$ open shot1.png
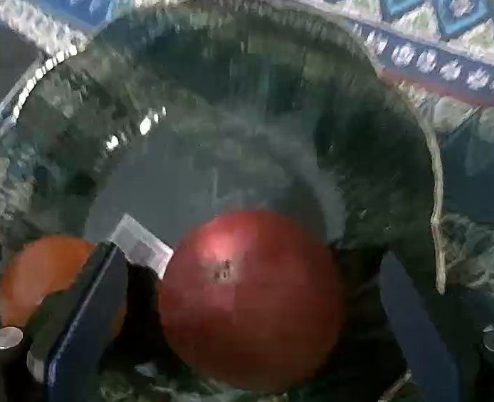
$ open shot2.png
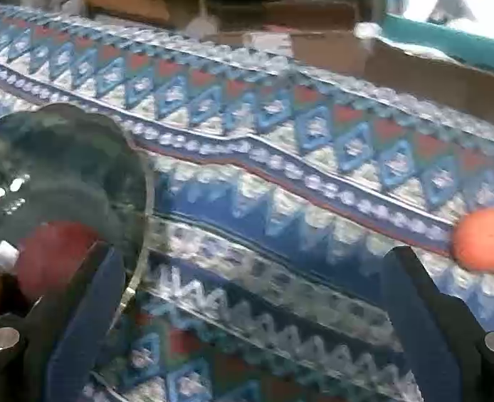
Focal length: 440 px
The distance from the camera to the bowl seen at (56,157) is 0.359 metres.
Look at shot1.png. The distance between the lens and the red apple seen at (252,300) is 0.145 metres.
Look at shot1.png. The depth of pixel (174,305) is 0.157 metres.
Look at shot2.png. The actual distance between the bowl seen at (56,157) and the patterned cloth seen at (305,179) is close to 0.214 metres.
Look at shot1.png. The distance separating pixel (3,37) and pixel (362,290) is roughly 0.337 metres.
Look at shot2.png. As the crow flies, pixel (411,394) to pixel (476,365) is 0.223 metres.
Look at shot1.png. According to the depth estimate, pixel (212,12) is 0.209 metres from the camera.
